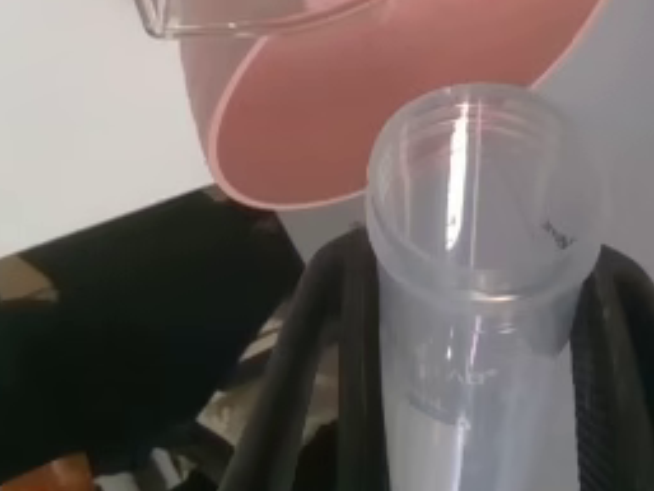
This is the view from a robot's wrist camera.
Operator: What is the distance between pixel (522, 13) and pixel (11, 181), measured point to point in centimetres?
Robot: 21.1
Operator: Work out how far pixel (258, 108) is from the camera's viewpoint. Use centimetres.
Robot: 30.6
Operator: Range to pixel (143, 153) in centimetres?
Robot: 37.3
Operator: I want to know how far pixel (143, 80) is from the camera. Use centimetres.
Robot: 32.8
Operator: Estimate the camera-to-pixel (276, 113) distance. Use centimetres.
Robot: 31.2
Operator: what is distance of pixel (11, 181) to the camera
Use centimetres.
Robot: 34.5
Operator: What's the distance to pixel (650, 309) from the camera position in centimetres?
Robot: 10.2
